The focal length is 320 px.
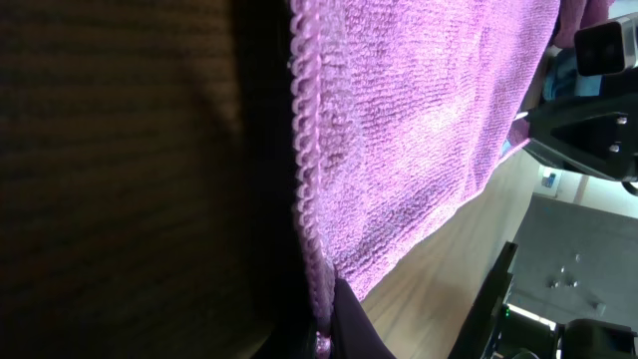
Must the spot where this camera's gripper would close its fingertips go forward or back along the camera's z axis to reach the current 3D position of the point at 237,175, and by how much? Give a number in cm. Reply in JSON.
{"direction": "back", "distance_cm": 2.7}

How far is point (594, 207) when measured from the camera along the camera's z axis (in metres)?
2.95

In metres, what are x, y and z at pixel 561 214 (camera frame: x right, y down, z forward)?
(2.280, 0.327, 3.049)

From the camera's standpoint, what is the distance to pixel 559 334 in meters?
0.41

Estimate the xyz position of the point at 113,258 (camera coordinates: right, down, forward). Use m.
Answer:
(-0.034, 0.013, 0.052)

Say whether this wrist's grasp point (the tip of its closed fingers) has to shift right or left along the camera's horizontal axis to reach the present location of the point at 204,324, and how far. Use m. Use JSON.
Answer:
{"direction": "left", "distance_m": 0.025}

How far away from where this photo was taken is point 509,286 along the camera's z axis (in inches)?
18.81

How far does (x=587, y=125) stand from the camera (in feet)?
0.83

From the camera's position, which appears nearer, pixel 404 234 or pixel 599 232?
pixel 404 234

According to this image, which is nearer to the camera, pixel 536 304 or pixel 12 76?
pixel 12 76

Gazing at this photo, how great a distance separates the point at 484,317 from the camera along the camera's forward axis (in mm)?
431

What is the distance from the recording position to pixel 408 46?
0.11 m

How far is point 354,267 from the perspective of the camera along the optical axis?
0.11m

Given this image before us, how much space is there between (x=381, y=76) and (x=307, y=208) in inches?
1.92

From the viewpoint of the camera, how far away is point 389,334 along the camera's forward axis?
0.17 metres

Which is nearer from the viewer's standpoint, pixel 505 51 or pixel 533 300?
pixel 505 51

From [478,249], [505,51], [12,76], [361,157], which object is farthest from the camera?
[478,249]

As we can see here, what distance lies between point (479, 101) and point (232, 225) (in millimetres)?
159

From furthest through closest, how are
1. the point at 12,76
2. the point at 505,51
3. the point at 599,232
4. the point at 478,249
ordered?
1. the point at 599,232
2. the point at 478,249
3. the point at 505,51
4. the point at 12,76

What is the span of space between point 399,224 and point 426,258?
0.08 m

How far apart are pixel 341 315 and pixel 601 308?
147.47 inches

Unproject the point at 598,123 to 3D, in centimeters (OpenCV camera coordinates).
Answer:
(21.6, -4.5, 25.0)

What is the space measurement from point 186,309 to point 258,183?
0.098 ft

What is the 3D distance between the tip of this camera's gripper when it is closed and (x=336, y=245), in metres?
0.01

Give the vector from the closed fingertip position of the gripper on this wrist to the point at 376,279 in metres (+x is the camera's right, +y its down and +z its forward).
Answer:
(0.021, 0.003, 0.026)

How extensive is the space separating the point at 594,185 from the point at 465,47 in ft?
12.33

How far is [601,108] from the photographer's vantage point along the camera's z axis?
0.24 meters
